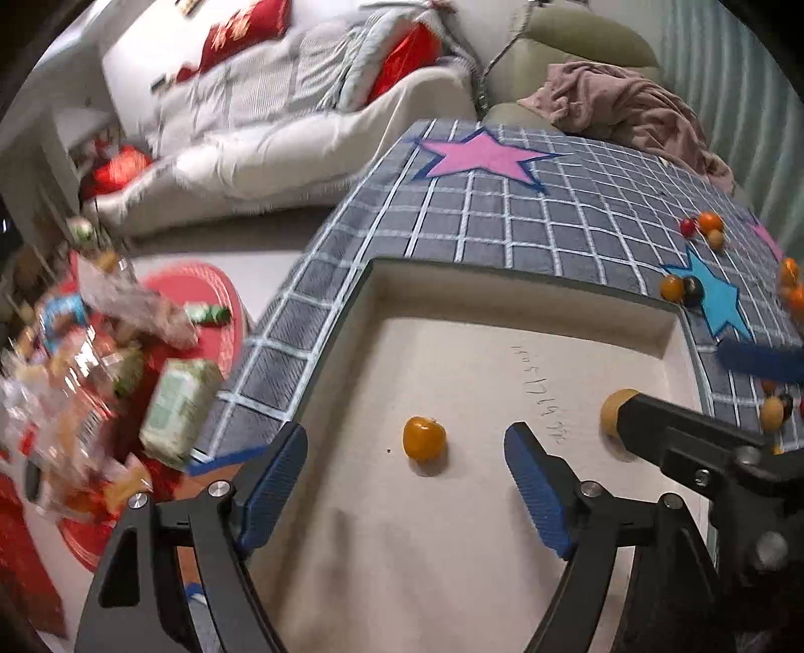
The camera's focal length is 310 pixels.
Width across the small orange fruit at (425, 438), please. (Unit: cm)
2.0 centimeters.
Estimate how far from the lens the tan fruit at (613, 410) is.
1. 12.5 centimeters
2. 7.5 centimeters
1
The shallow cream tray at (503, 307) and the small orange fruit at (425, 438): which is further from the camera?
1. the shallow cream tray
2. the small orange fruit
1
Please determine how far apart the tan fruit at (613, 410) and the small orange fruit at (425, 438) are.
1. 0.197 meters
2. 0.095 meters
2
